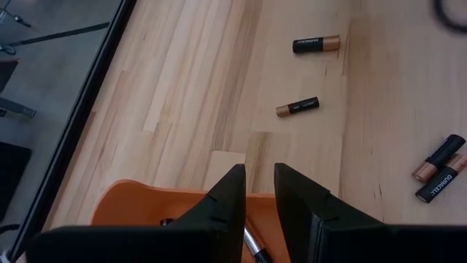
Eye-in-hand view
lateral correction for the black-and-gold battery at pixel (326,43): right by 3.4 inches
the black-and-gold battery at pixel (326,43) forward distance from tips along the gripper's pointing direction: 6.6 inches
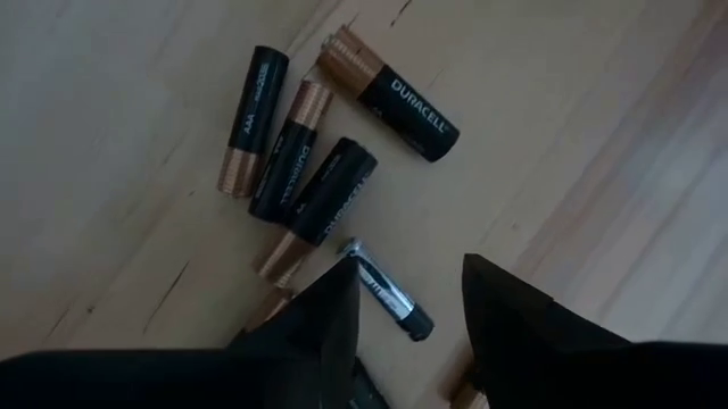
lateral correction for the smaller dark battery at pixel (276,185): left by 1.4 inches
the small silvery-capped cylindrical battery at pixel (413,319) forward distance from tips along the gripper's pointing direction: 0.3 inches
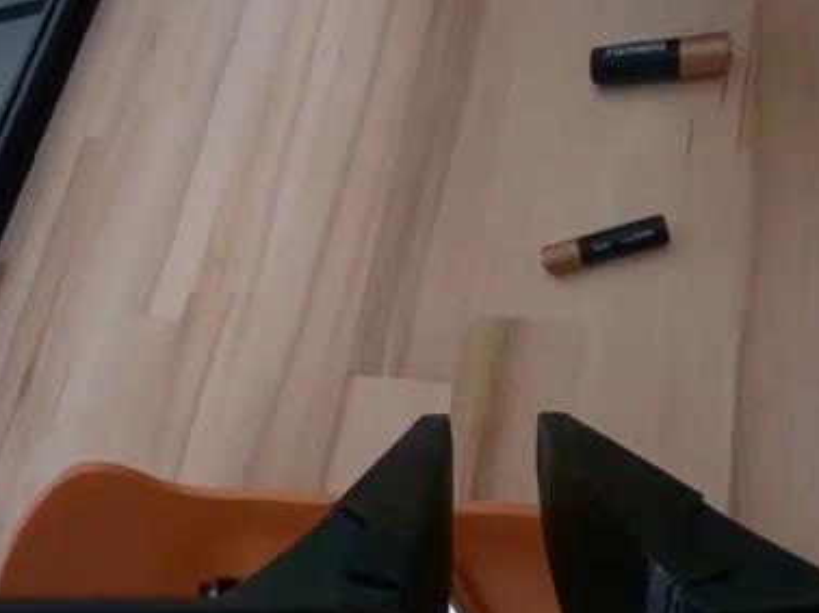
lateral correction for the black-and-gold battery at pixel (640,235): right by 2.5 inches
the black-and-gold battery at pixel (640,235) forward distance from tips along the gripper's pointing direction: 5.3 inches
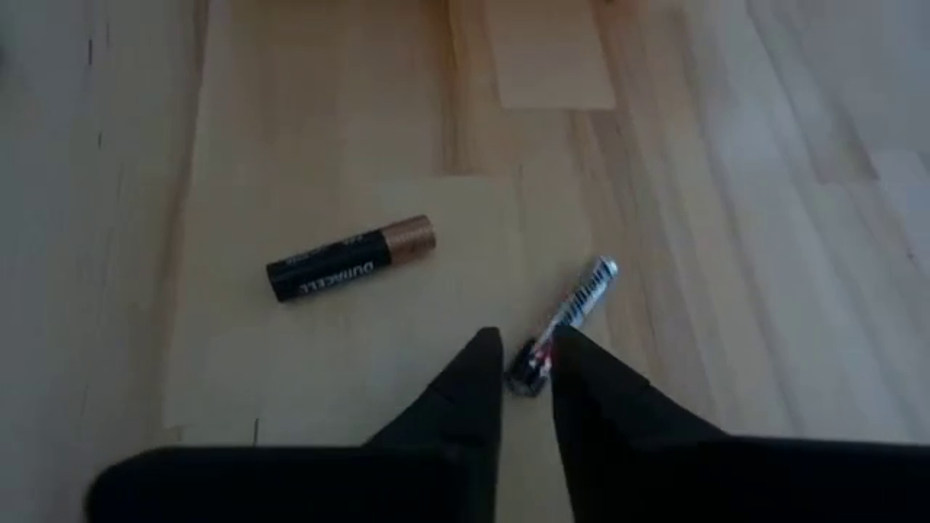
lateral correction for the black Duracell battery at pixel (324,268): left by 1.8 inches
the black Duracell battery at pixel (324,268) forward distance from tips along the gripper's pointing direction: 0.6 inches
